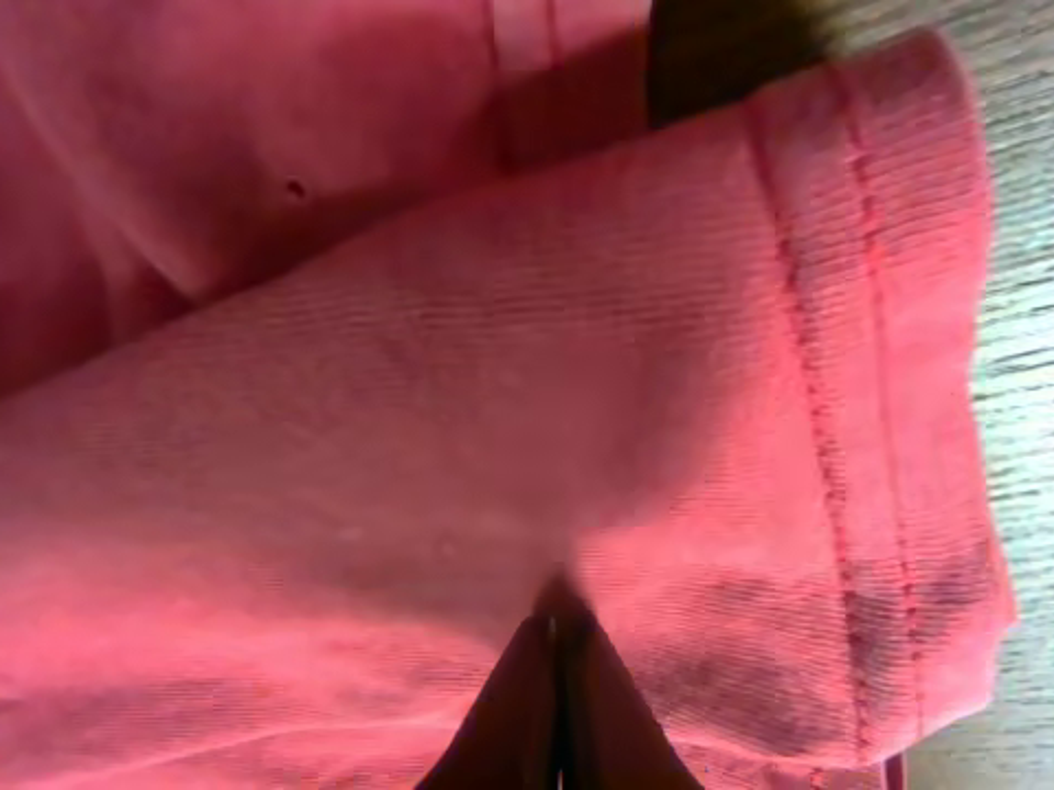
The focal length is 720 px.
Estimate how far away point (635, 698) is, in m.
0.070
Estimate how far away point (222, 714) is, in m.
0.119
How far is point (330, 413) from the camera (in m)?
0.090
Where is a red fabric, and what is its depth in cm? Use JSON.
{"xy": [611, 371], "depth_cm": 8.3}
